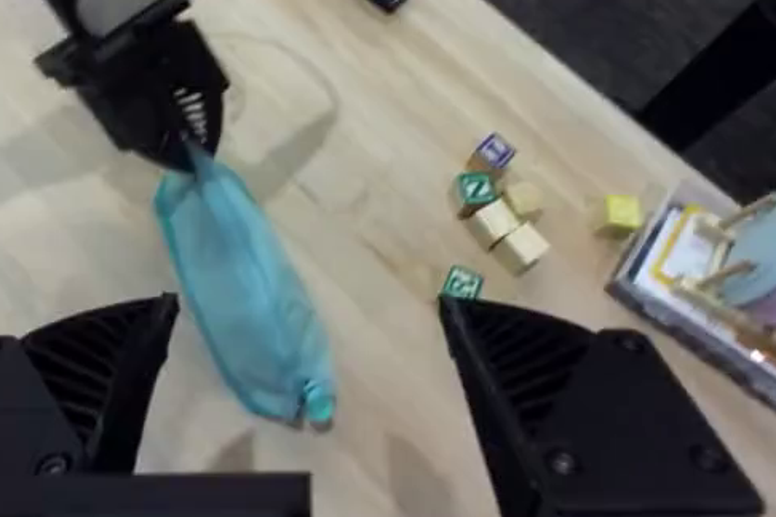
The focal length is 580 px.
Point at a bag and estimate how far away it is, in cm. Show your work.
Pixel: (245, 291)
Opposite edges: (191, 174), (301, 415)
Size in the image = √((301 − 191)² + (415 − 174)²) = 265 px
Physical size ≈ 20.5 cm
Depth = focal length × physical size / size in the image = 580 × 20.5 / 265 = 44.9 cm
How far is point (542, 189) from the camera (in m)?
0.560
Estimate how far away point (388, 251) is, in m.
0.519
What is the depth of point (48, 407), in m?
0.122
